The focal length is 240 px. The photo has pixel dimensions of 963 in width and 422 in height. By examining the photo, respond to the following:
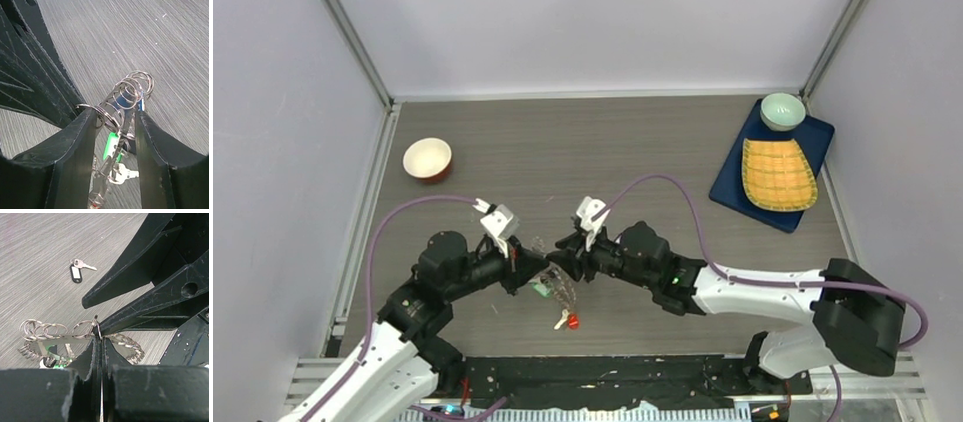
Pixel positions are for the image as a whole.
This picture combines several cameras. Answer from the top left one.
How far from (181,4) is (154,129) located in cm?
38.1

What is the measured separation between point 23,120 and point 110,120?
0.243 metres

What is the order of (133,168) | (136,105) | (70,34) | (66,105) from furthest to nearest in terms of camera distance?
(70,34), (133,168), (136,105), (66,105)

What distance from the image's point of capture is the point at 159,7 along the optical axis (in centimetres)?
41.7

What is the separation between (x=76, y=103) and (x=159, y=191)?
3.49 inches

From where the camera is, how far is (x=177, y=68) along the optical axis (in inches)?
13.94

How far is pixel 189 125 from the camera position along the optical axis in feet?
1.025

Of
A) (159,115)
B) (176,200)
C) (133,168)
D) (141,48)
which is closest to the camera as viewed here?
(176,200)

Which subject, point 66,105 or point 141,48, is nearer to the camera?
point 66,105

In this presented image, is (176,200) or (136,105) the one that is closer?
(176,200)

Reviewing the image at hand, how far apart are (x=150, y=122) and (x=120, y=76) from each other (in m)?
0.250

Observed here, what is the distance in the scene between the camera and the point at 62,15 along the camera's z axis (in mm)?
447

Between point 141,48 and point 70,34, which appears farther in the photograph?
point 70,34

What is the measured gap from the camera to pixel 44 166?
0.058 metres

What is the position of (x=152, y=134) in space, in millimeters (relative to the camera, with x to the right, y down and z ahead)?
(21, 13, 101)

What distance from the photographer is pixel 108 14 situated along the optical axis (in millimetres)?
429

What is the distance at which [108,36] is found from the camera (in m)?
0.405

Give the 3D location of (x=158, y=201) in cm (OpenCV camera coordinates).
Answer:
(1.5, 2.7, 6.7)

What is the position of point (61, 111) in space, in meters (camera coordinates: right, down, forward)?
(-0.025, 0.004, 0.139)

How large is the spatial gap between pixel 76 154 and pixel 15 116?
303 mm

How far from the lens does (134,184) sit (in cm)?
29.2

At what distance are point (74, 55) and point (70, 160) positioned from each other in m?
0.338

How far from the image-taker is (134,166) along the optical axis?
0.989 ft
